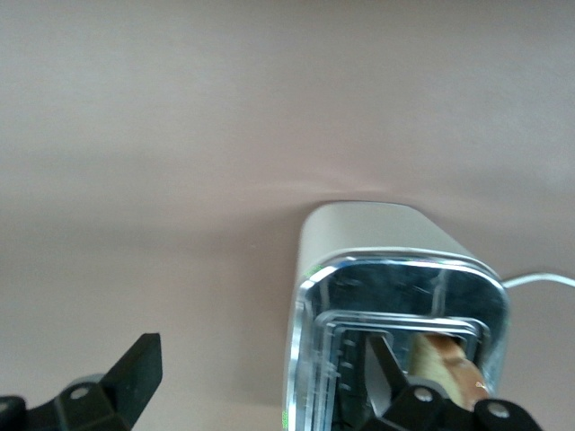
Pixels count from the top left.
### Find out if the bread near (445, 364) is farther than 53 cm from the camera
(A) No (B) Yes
A

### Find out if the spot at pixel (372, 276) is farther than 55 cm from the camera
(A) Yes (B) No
B

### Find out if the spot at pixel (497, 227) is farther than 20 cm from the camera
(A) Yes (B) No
A

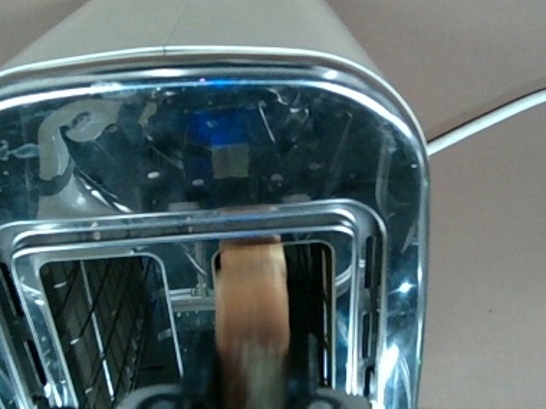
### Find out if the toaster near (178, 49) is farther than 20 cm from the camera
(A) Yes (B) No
B

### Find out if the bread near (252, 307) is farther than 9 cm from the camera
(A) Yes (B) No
A

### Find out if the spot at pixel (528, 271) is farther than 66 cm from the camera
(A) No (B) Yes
A

